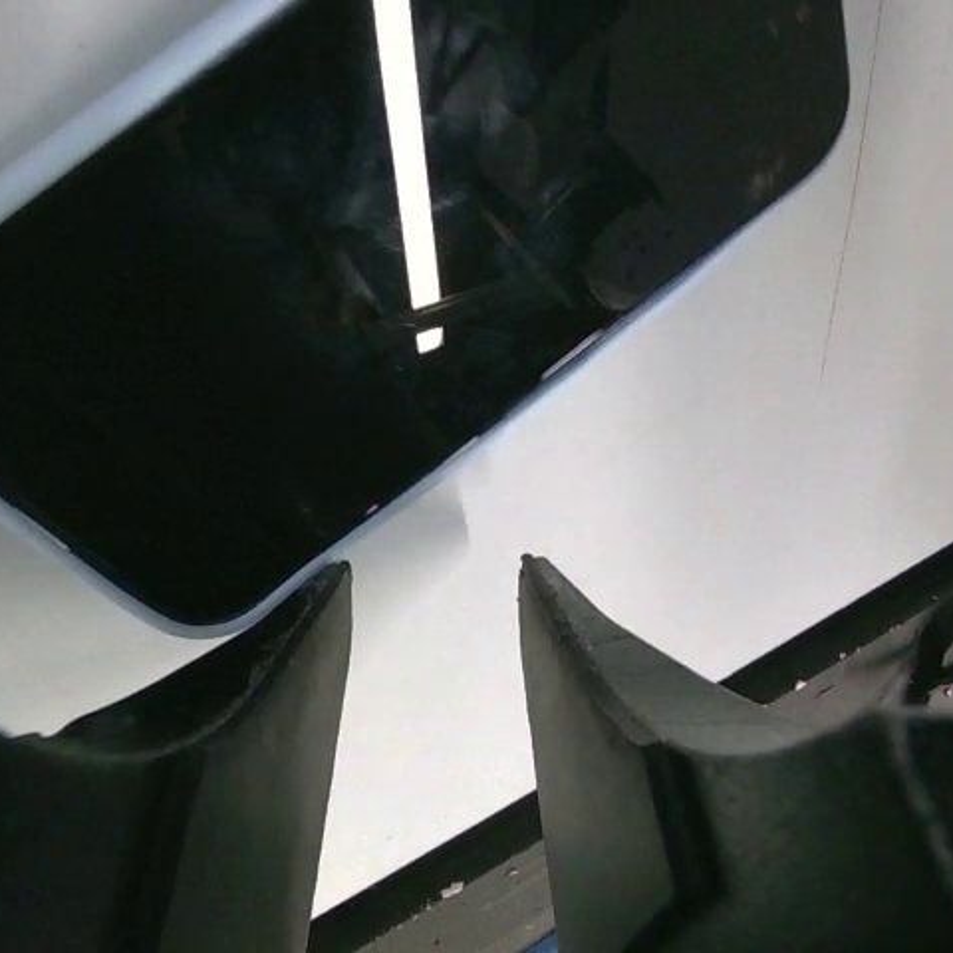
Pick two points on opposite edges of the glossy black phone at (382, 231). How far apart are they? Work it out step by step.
Physical span ≈ 7.3 cm
Opposite edges: (240, 44), (517, 407)
Span in the image = sqrt((517 - 240)^2 + (407 - 44)^2) = 457 px
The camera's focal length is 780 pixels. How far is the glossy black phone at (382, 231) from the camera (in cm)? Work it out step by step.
Distance from the camera = focal length * physical span / span in the image = 780 * 7.3 / 457 = 12.5 cm
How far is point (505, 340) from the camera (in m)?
0.135
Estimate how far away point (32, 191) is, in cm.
9.8
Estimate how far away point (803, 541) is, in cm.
22.5
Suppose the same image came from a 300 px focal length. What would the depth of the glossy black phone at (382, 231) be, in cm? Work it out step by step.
Distance from the camera = focal length * physical span / span in the image = 300 * 7.3 / 457 = 4.8 cm
